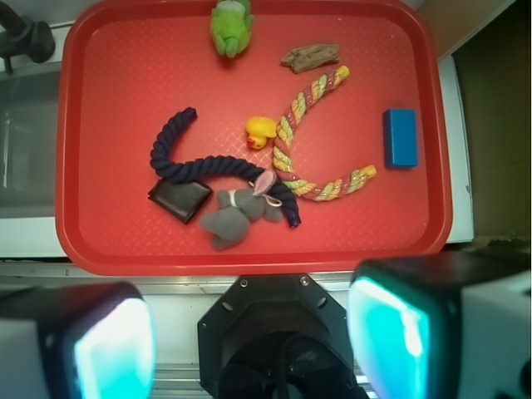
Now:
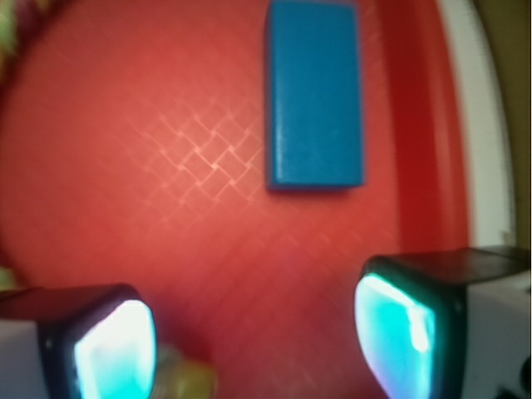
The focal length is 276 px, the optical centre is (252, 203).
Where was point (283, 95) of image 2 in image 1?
[395, 139]
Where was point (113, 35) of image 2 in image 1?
[334, 114]
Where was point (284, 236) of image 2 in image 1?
[390, 183]
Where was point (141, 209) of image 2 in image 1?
[345, 173]
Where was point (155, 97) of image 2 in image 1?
[349, 137]
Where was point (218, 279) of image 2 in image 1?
[369, 197]
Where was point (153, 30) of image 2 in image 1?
[347, 113]
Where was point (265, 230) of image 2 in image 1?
[384, 181]
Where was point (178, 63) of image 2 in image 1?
[356, 125]
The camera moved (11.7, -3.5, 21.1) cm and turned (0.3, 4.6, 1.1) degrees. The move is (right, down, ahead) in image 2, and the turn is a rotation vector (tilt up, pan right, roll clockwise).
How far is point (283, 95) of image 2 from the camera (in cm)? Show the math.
Match in image 1: (395, 139)
Lens distortion: small
Corrected for the turn = (395, 139) rotated by (-0.3, -4.6, -1.1) degrees = (367, 140)
Shift in x = 367 - 283 = 84 px
Pixels from centre = 367 - 252 = 115 px
Depth = (focal length * move right - pixels from centre * move ahead) / shift = (276 * 11.7 - 115 * 21.1) / 84 = (3229.2 - 2426.5) / 84 = 802.7 / 84 = 9.6 cm
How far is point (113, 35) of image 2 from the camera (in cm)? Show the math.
Match in image 1: (334, 114)
Lens distortion: too large to triangulate
Depth by eye ≈ 9.8 cm
